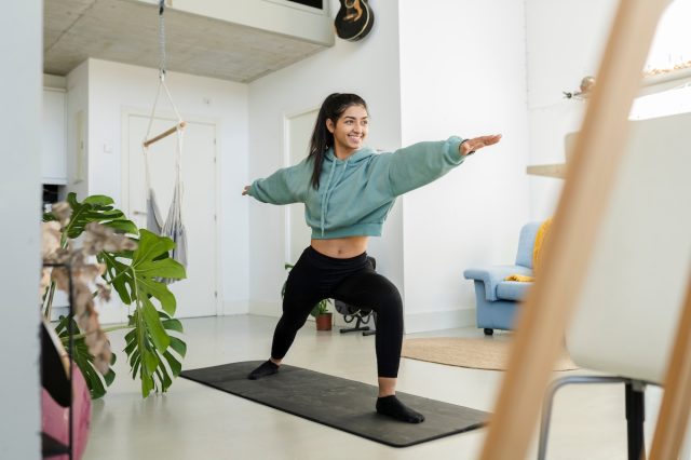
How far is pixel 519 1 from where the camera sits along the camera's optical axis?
6.27 m

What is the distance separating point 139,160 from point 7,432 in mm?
6214

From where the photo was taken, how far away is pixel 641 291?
42.4 inches

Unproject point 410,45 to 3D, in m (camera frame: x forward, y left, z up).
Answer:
(5.39, -0.57, 1.60)

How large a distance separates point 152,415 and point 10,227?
6.59 feet

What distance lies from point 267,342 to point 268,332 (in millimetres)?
665

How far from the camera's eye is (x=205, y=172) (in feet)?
23.3

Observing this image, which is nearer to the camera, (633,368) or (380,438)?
(633,368)

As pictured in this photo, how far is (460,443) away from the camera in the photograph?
215 centimetres

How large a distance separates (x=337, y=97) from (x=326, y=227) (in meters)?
0.64

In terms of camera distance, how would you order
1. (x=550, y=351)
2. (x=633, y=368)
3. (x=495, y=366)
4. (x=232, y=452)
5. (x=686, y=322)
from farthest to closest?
(x=495, y=366) → (x=232, y=452) → (x=633, y=368) → (x=686, y=322) → (x=550, y=351)

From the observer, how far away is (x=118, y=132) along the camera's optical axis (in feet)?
21.3

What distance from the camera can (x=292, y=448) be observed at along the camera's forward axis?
2092 mm

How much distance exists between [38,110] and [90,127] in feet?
19.8

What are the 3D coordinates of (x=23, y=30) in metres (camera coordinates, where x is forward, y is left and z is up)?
(0.77, 0.40, 0.25)

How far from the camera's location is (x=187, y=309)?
6.92m

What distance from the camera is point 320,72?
623 centimetres

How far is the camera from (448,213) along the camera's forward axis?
559 cm

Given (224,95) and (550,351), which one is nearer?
(550,351)

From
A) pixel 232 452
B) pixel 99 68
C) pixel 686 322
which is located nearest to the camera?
pixel 686 322

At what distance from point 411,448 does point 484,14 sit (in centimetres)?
489

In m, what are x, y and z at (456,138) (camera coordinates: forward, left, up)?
(2.53, -0.45, 0.37)

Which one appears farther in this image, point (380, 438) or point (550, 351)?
point (380, 438)
